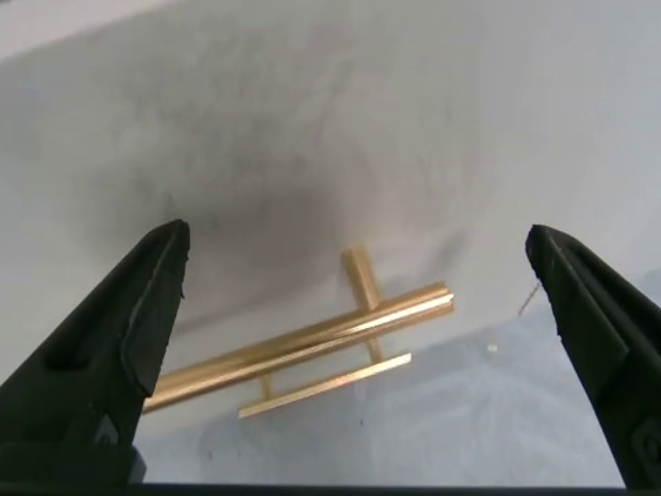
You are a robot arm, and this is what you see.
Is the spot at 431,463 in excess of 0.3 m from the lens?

Yes

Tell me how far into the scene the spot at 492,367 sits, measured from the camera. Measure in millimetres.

542

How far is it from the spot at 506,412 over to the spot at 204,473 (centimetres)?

36.9

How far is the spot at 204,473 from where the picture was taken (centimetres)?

54.7

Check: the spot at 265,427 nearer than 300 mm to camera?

No

